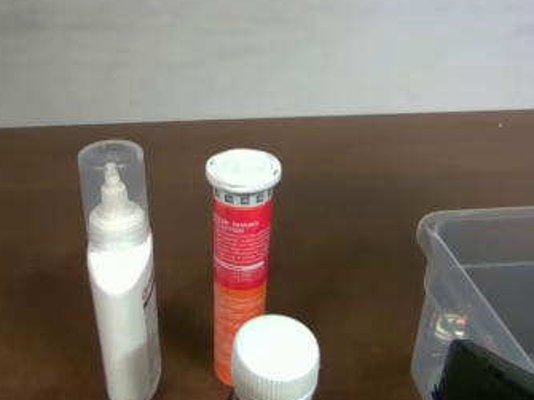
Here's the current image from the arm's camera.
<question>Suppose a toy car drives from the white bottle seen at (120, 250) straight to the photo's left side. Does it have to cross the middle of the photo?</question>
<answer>no</answer>
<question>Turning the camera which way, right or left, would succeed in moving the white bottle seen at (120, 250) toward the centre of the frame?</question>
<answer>left</answer>
